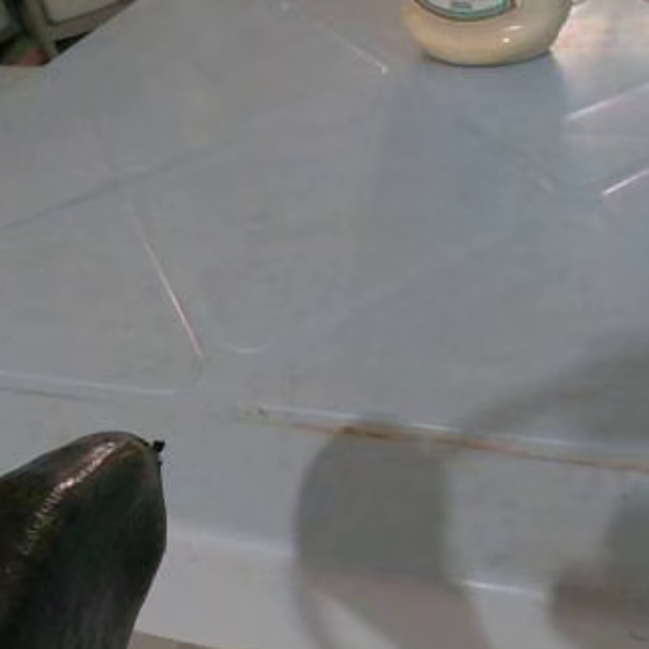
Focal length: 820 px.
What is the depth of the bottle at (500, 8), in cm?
30.4
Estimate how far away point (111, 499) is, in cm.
8.6
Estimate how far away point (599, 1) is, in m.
0.35
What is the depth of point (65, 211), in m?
0.28
